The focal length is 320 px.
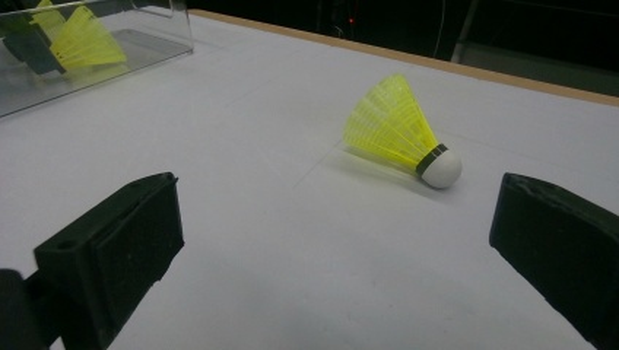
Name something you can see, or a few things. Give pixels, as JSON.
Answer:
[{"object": "clear tray", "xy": [139, 44]}]

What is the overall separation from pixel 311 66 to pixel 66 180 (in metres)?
0.279

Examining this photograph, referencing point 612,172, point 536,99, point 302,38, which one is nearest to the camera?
point 612,172

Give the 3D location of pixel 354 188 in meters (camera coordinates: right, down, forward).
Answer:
(0.031, 0.010, 0.219)

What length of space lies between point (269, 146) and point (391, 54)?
10.84 inches

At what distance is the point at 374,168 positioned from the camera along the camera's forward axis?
0.776ft

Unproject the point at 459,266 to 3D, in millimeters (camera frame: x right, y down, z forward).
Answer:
(82, 50, 173)

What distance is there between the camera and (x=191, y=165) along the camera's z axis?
9.14 inches

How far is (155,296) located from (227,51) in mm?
350

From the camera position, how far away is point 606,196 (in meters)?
0.222

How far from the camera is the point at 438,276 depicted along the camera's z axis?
6.59 inches

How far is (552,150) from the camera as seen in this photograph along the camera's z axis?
0.264 m

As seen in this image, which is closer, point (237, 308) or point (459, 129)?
point (237, 308)

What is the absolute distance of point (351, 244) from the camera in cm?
18.2

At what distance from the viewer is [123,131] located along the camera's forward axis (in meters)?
0.263

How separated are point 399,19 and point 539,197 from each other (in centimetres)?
167.8

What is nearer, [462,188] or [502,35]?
[462,188]

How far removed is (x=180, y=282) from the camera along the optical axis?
15.9 centimetres
